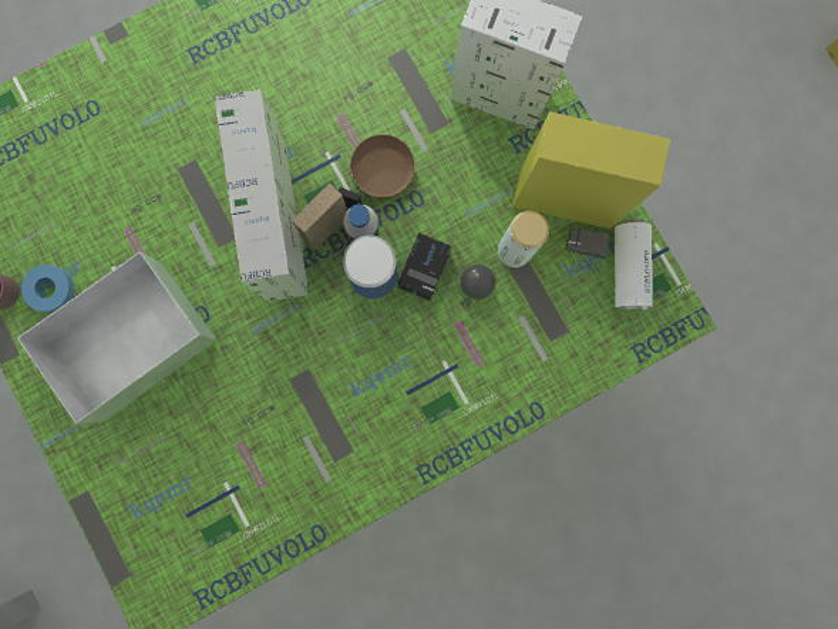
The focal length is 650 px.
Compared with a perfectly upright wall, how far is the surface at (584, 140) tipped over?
90°
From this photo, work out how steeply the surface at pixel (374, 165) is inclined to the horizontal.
0°
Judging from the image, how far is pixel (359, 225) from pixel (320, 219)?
5.6 centimeters
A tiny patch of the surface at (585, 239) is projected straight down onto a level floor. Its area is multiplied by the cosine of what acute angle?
0°
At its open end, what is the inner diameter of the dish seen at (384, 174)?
9.8 centimeters
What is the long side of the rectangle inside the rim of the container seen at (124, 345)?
20.8 centimeters
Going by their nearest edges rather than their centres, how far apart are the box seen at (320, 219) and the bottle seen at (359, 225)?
1.1 centimeters
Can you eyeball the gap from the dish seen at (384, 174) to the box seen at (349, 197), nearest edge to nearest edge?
1.3 centimeters
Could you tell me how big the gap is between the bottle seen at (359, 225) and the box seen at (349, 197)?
1.2 centimeters
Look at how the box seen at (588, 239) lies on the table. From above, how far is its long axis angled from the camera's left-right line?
12°
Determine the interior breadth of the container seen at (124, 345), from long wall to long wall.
14.6 centimeters
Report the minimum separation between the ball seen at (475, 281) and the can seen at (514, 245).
2.7 centimeters
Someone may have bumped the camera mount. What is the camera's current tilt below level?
82°
